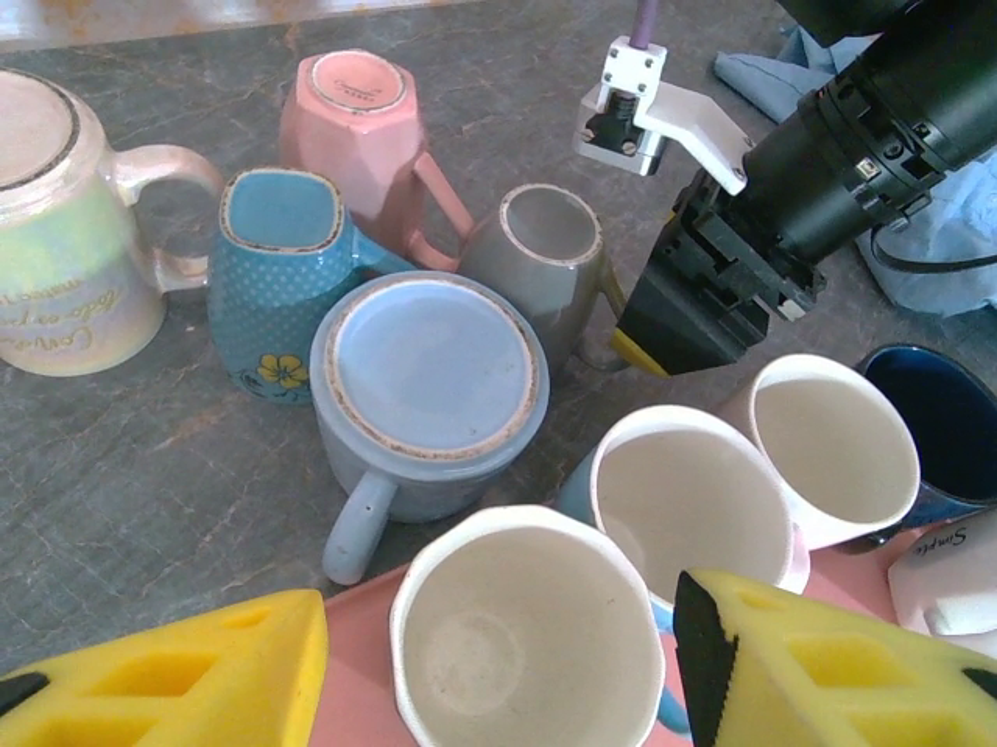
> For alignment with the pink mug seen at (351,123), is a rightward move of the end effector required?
no
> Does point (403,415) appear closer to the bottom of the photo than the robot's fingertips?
No.
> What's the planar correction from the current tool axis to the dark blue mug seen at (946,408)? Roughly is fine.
Move the gripper 25cm right and 9cm down.
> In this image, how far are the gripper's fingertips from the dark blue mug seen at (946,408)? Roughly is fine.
I estimate 35cm.
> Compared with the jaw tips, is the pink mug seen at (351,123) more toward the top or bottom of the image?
The pink mug seen at (351,123) is nearer the top of the image than the jaw tips.
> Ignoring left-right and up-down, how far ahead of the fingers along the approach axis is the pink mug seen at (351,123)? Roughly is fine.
It's 24cm.
